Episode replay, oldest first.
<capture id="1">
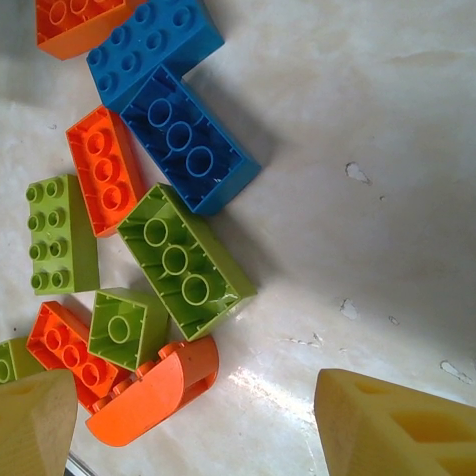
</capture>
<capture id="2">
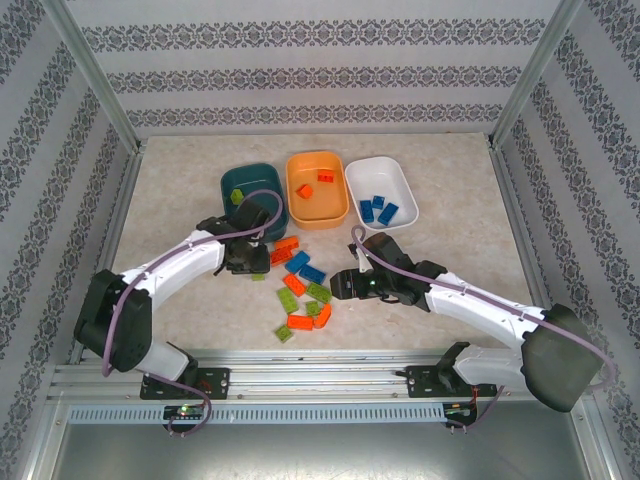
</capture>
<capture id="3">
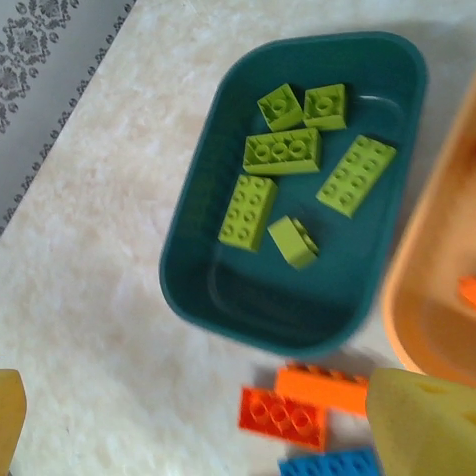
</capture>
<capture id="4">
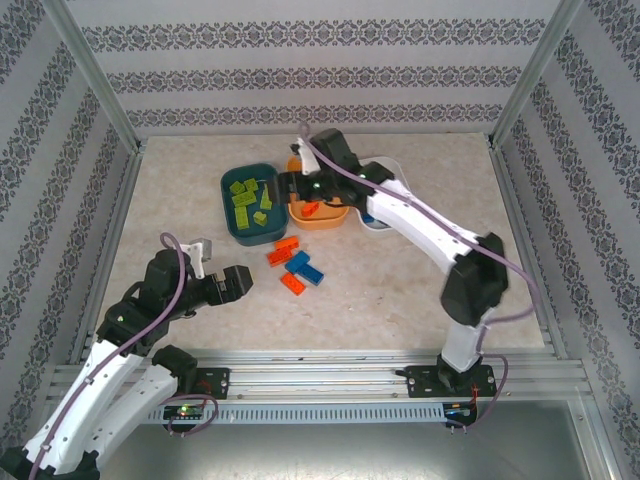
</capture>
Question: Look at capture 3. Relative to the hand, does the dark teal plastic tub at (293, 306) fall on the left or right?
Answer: right

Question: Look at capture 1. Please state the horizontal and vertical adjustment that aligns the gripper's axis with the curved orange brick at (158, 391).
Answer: left by 0.015 m / down by 0.054 m

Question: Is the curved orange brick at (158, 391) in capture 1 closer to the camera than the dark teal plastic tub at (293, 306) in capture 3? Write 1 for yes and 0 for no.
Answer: 1

